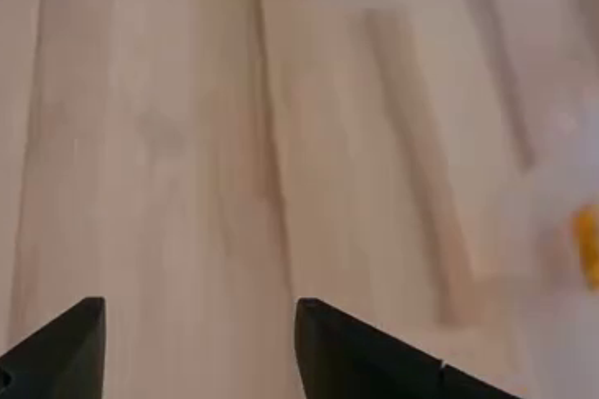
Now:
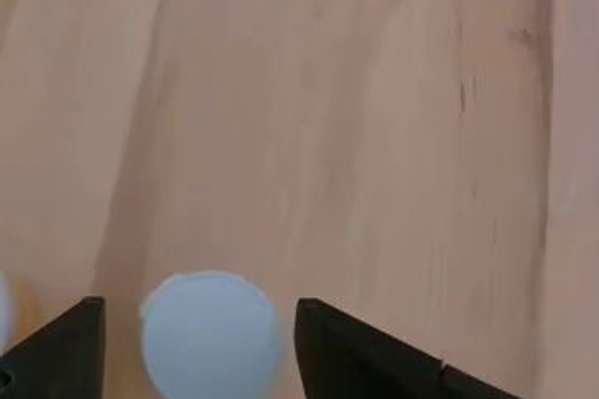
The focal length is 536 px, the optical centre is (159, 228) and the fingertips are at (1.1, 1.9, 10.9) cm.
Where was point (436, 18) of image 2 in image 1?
[202, 192]
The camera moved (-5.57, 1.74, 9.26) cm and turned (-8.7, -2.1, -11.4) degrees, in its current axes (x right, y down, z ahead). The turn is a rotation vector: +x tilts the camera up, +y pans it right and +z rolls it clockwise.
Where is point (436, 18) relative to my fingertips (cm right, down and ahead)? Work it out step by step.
In image 1: (202, 192)
Lens distortion: small
With the camera's turn undone = (202, 192) rotated by (8.7, 2.1, 11.4) degrees = (237, 121)
Disparity in x = 237 - 436 = -199 px
Pixels from centre = 237 - 159 = 78 px
Depth = (focal length × move right - pixels from centre × move ahead) / disparity = (536 × (-5.57) - 78 × 9.26) / (-199) = (-2985.52 - 722.28) / (-199) = -3707.8 / (-199) = 18.6 cm
Right of the camera = (x - centre x) × depth / focal length = (436 - 159) × 18.6 / 536 = 9.6 cm
Down from the camera = (y - centre y) × depth / focal length = (18 - 228) × 18.6 / 536 = -7.3 cm
Offset = (right, down, depth) - fingertips = (9.6, -7.3, 18.6) - (1.1, 1.9, 10.9) = (8.5, -9.2, 7.7) cm
Is that point where the fingertips would close? no
